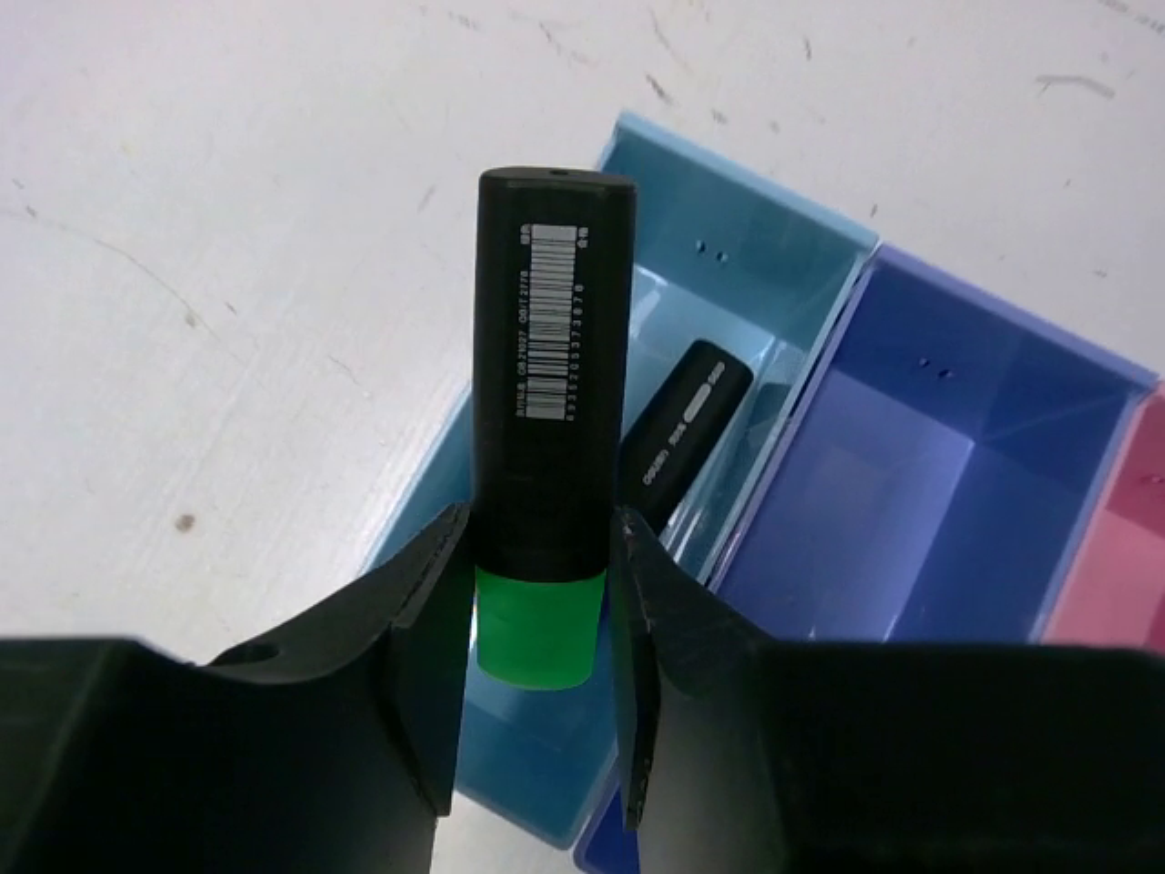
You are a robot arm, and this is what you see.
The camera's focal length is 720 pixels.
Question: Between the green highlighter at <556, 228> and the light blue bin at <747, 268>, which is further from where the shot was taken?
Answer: the light blue bin

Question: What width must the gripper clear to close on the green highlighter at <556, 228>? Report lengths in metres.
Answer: 0.027 m

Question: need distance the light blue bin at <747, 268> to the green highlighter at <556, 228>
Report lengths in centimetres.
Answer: 11.7 cm

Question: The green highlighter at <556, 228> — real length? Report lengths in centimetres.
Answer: 9.7 cm

